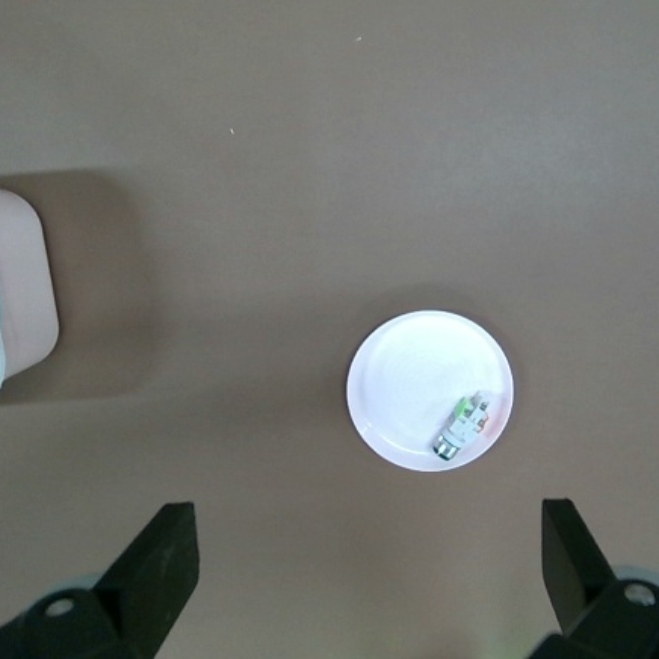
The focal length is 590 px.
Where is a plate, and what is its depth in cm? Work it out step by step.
Location: (426, 360)
Edge pixels: (346, 391), (513, 391)
Size in pixels = 513 - 346 = 167 px
Actual size ≈ 18.5 cm
Depth = focal length · actual size / size in pixels = 590 · 18.5 / 167 = 65.4 cm
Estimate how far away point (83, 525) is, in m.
0.698
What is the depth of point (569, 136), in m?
0.624
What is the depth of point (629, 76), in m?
0.614
